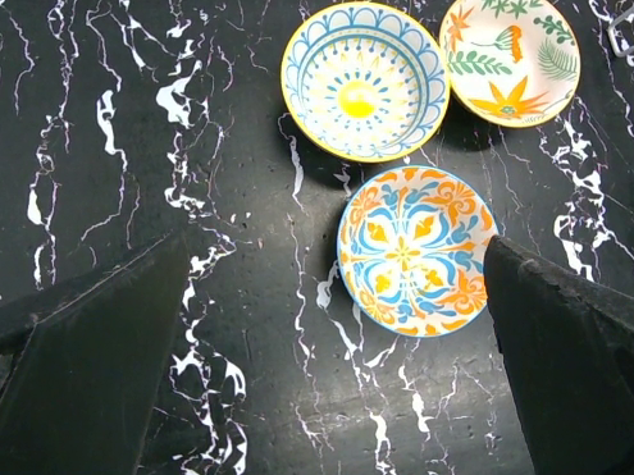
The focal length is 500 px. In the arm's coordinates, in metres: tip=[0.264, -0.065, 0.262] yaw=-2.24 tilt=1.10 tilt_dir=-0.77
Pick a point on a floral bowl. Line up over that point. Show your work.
Floral bowl: pixel (509, 45)
Going straight down, the gripper lands at: (277, 271)
Gap right in the picture ≈ 0.198 m
Gap up in the picture ≈ 0.200 m
Picture right, in the arm's axes = (cos(yaw), sin(yaw)) = (cos(-2.24), sin(-2.24)) = (-0.620, -0.784)
Picture up, in the arm's axes = (-sin(yaw), cos(yaw)) = (0.784, -0.620)
Move = gap right × picture right + gap up × picture up = 0.198 × (-0.620, -0.784) + 0.200 × (0.784, -0.620) = (0.034, -0.279) m
Target = tip + move = (0.264, -0.065) + (0.034, -0.279) = (0.298, -0.344) m
Length of the move = √(0.034² + (-0.279)²) = 0.281 m
Lined up before moving (within 0.02 m)? 0.281 ≥ 0.02, so no
